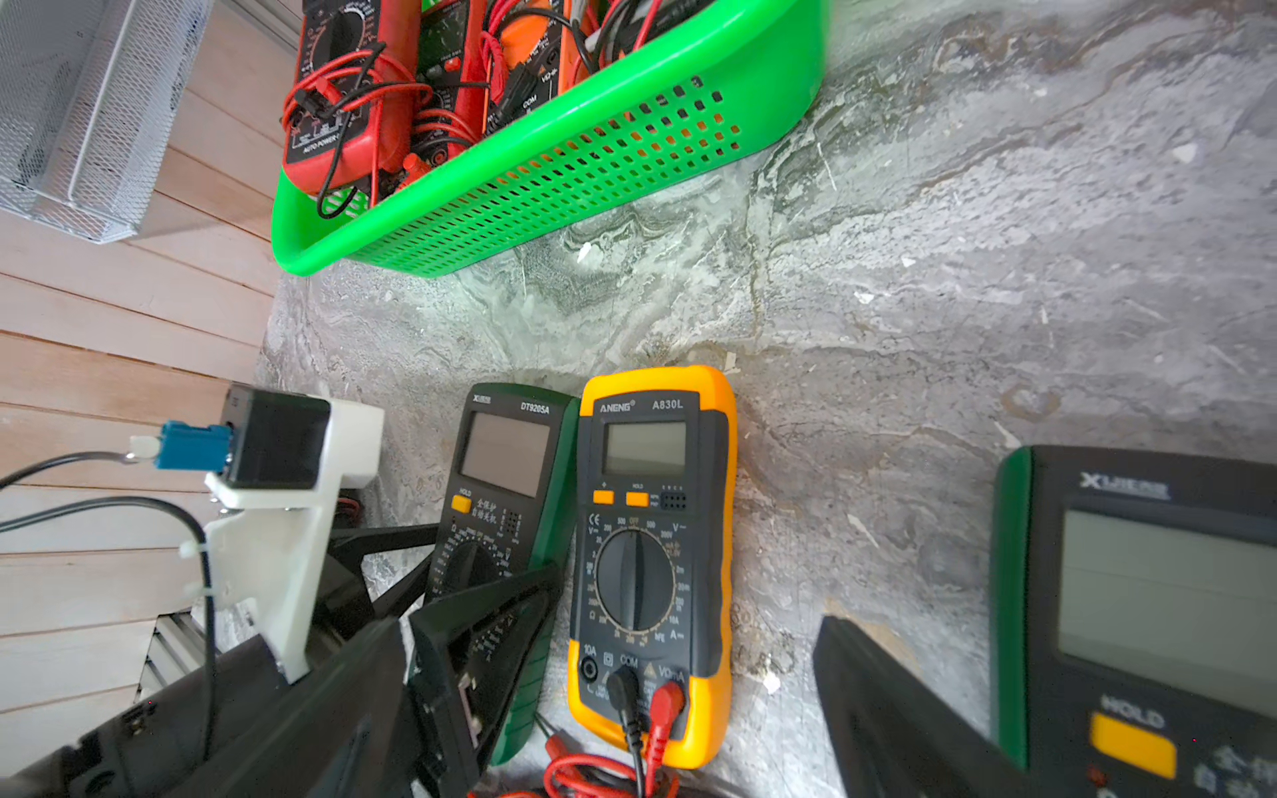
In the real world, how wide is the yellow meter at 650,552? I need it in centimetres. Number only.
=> 6.6
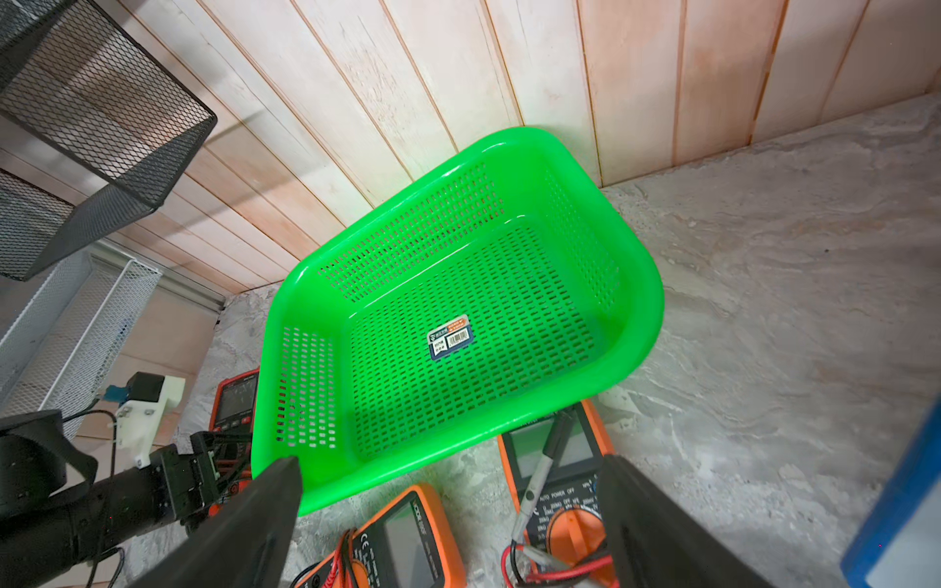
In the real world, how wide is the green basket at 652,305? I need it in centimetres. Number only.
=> 37.2
